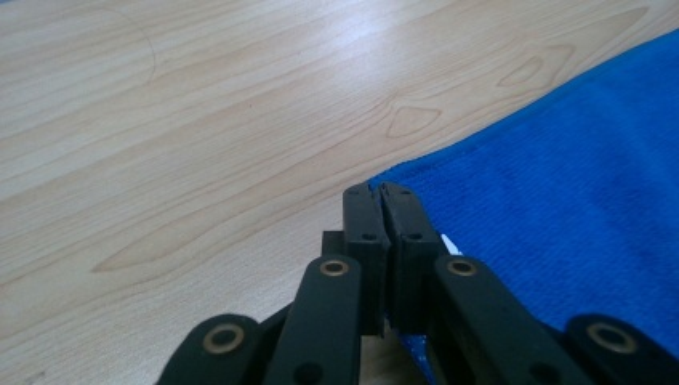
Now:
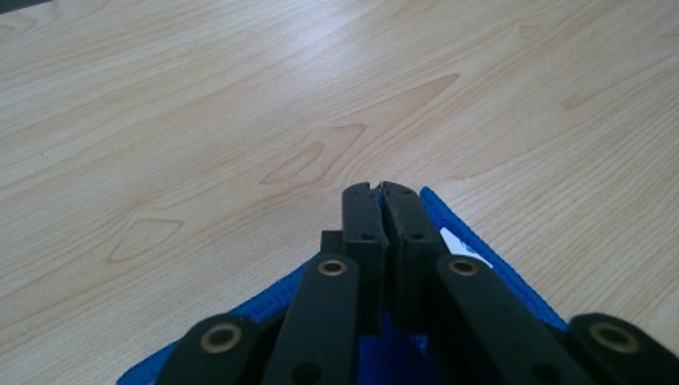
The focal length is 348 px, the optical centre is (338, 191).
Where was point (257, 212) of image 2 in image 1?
[501, 108]
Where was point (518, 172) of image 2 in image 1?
out of view
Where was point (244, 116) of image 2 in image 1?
[462, 34]
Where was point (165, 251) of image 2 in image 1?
[433, 132]
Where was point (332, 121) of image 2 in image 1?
[542, 41]
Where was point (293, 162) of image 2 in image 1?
[519, 72]
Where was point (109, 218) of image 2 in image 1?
[375, 105]
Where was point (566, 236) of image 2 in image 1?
out of view
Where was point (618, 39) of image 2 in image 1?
out of view
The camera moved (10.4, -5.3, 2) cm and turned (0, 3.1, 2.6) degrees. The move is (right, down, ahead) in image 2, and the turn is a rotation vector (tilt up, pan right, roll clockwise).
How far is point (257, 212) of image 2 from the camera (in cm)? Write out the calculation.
In image 1: (501, 108)
Lens distortion: small
Without the rotation = (501, 108) rotated by (0, -3.1, -2.6) degrees = (475, 103)
Disparity in x = 475 - 257 = 218 px
Pixels from centre = 475 - 338 = 137 px
Depth = (focal length * move right - pixels from centre * move ahead) / disparity = (348 * 10.4 - 137 * 2) / 218 = (3619.2 - 274) / 218 = 3345.2 / 218 = 15.3 cm
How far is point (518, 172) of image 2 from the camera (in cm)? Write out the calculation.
In image 1: out of view, so can't triangulate
Estimated depth: about 17.3 cm
